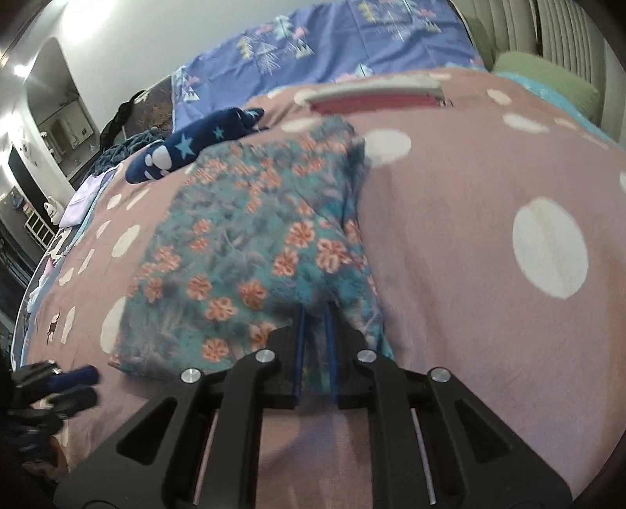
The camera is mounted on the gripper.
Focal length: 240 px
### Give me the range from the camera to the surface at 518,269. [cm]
9.5

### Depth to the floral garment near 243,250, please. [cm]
14.7

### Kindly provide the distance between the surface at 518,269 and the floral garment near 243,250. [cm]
16.4

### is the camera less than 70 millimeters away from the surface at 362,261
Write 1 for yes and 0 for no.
0

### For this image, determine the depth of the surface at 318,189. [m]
0.163

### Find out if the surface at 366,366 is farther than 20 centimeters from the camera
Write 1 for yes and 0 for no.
0

